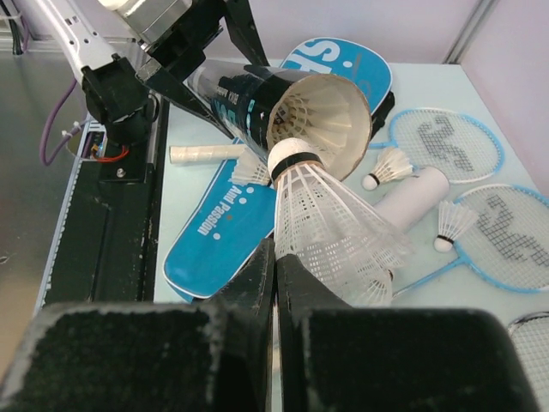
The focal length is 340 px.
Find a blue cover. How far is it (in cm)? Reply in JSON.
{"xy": [322, 55], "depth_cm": 77.4}
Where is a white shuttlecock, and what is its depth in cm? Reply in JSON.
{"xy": [456, 218], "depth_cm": 52.2}
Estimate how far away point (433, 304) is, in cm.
49.6
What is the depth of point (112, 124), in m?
0.52
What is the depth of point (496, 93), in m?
0.75
